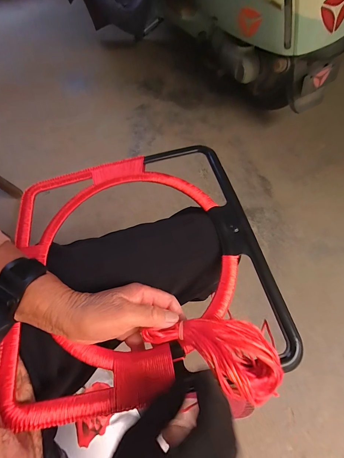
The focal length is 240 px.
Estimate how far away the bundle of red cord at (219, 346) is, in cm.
23.8
